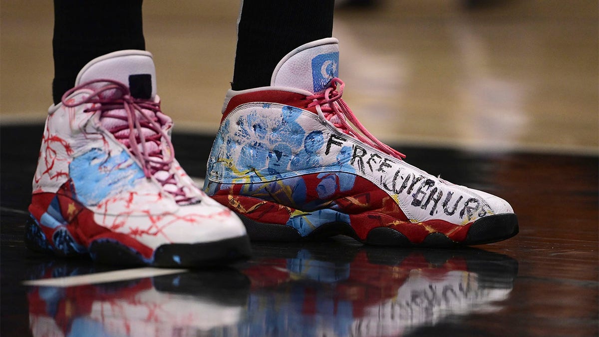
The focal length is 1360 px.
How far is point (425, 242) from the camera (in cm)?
143.9
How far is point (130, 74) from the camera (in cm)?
132.9
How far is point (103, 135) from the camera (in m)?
1.316
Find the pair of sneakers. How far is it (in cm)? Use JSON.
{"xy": [244, 181], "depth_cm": 148.6}
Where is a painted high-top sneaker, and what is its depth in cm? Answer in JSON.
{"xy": [333, 169], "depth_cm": 146.4}
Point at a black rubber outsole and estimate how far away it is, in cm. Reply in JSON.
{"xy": [389, 234], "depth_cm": 144.1}
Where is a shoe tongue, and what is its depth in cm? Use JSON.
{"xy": [123, 72], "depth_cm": 132.5}
